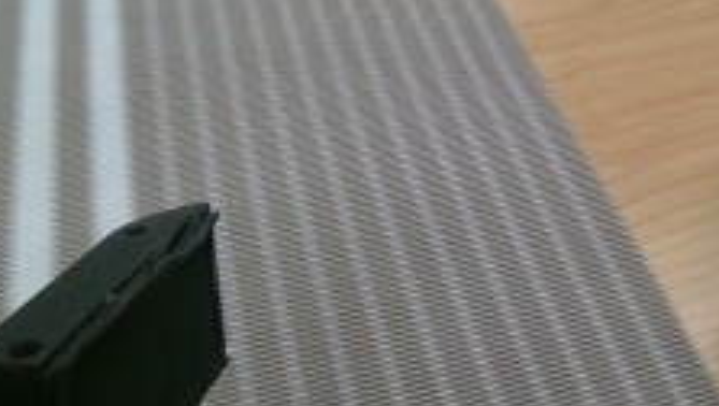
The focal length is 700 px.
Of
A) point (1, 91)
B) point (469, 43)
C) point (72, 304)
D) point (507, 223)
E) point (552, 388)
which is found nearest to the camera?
point (72, 304)

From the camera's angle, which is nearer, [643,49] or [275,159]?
[275,159]

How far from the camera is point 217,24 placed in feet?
0.906

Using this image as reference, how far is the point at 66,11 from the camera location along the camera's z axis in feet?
0.914

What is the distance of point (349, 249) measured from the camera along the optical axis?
0.216 meters

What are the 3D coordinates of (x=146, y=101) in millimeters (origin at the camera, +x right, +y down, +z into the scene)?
(-72, -35, 250)

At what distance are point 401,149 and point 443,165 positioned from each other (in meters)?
0.016

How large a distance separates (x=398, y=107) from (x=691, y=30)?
5.53 inches

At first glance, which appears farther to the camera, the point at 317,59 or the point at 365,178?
the point at 317,59

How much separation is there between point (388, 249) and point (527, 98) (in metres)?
0.086

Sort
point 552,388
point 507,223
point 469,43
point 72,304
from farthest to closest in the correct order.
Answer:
point 469,43
point 507,223
point 552,388
point 72,304

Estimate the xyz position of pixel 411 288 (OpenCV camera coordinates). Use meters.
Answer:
(0.016, 0.025, 0.207)

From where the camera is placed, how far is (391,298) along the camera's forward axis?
20.5 centimetres

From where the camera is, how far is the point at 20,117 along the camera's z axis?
247 mm

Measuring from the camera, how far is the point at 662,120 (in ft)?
0.827

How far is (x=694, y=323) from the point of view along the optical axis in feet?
0.656

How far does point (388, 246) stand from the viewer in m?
0.216

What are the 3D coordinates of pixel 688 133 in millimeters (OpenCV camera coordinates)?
(124, -26, 248)

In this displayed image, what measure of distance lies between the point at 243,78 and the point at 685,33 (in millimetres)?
186

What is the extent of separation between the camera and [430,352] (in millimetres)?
195

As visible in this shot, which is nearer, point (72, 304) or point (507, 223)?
point (72, 304)

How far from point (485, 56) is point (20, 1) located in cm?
17.8

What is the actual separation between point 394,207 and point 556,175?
0.190 ft
